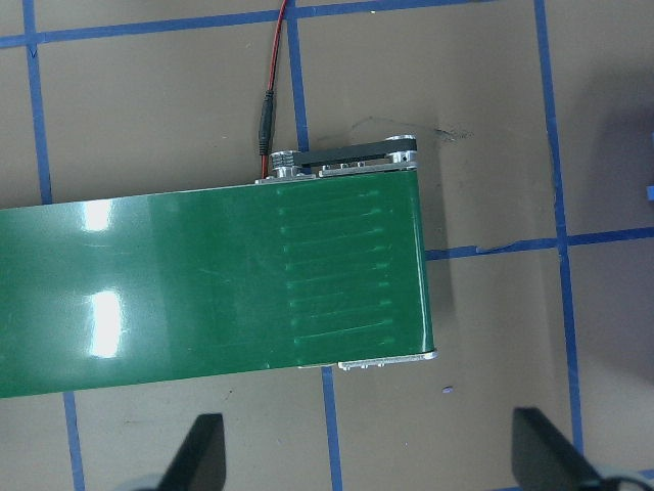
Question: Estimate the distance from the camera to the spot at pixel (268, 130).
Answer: ~436 mm

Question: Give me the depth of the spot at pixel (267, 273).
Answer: ~379 mm

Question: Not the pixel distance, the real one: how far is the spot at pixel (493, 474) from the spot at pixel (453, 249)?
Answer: ~224 mm

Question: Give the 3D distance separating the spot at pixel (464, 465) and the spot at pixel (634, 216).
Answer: ~295 mm

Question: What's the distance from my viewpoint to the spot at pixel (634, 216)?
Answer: ~460 mm

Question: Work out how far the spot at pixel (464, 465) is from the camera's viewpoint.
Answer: ~460 mm

